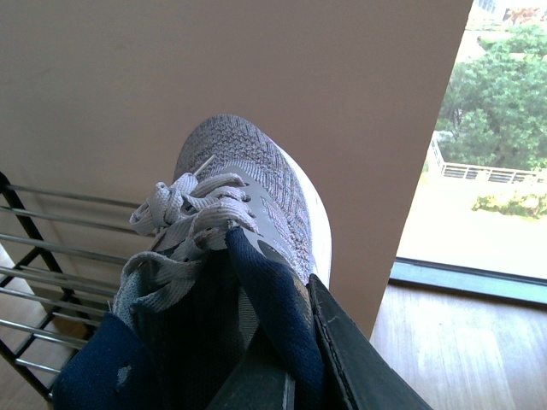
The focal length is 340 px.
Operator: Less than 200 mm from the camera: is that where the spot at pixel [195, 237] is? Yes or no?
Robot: yes
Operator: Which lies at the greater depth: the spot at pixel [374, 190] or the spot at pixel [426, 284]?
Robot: the spot at pixel [426, 284]
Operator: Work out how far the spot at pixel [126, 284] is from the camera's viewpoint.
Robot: roughly 98 mm
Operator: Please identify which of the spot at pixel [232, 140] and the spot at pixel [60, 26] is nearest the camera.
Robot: the spot at pixel [232, 140]
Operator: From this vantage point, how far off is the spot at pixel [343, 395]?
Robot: roughly 60 mm
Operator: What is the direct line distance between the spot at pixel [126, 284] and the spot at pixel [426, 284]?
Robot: roughly 1199 mm
